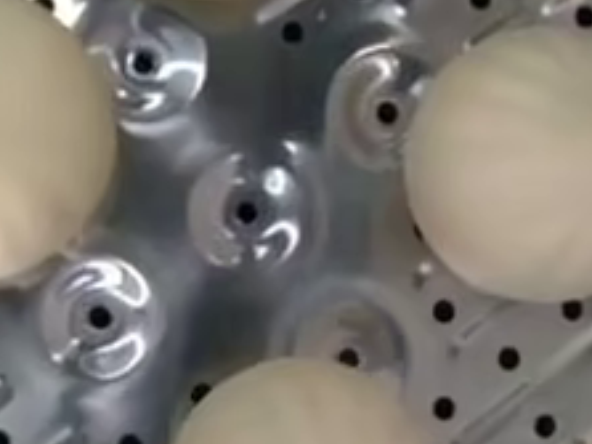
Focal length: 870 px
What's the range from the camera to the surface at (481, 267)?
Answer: 23.4 centimetres
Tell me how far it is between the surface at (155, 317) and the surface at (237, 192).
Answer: 4.2 centimetres
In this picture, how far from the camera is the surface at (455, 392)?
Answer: 25.0 centimetres
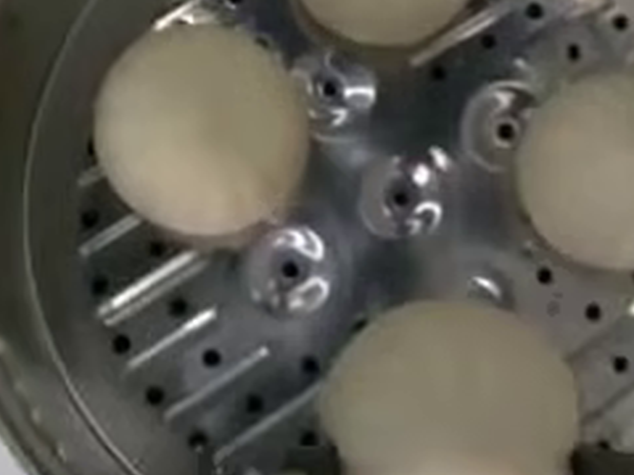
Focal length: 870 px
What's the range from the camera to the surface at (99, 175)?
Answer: 33.8 centimetres
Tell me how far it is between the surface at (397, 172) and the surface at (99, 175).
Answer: 11.3 centimetres
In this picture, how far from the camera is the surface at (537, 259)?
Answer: 33.2 centimetres
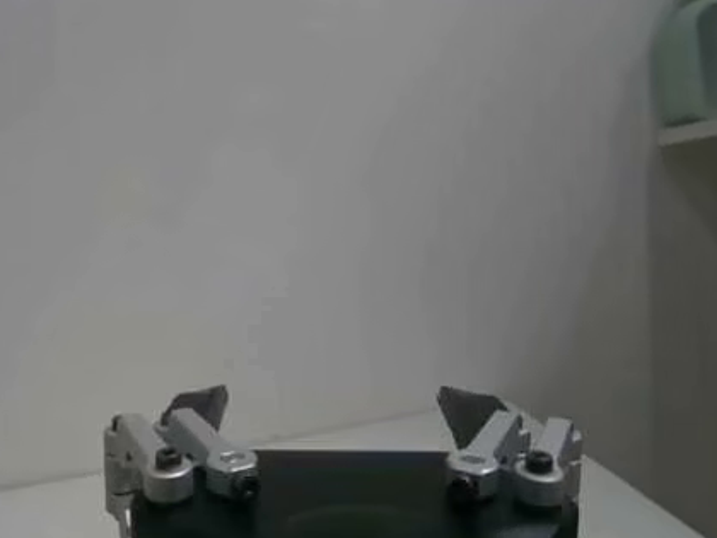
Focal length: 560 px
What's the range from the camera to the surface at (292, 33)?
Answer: 59.4 centimetres
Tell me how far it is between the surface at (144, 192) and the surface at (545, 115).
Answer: 46.0 centimetres
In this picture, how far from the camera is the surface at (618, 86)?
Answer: 67.7 centimetres
